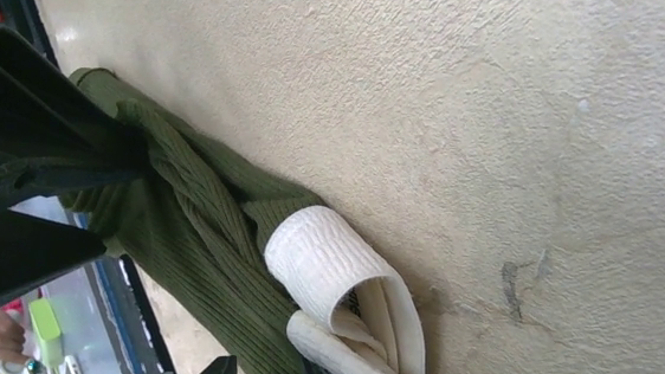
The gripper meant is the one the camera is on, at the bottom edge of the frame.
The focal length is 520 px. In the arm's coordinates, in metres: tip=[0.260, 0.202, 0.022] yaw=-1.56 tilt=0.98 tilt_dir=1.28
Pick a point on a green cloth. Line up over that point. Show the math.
Green cloth: at (192, 219)
Going straight down, the gripper lands at: (290, 353)
Error right in the image ≈ -0.057 m
Error up in the image ≈ 0.022 m
Image right, in the arm's axes = (cos(yaw), sin(yaw)) = (cos(-1.56), sin(-1.56)) = (0.011, -1.000)
Image up, in the arm's axes = (-sin(yaw), cos(yaw)) = (1.000, 0.011)
Move = error right × image right + error up × image up = -0.057 × (0.011, -1.000) + 0.022 × (1.000, 0.011) = (0.021, 0.057) m
New position = tip + move = (0.260, 0.202) + (0.021, 0.057) = (0.281, 0.259) m
Length of the move = √(0.021² + 0.057²) = 0.061 m
Lined up before moving (within 0.02 m)? 0.061 ≥ 0.02, so no
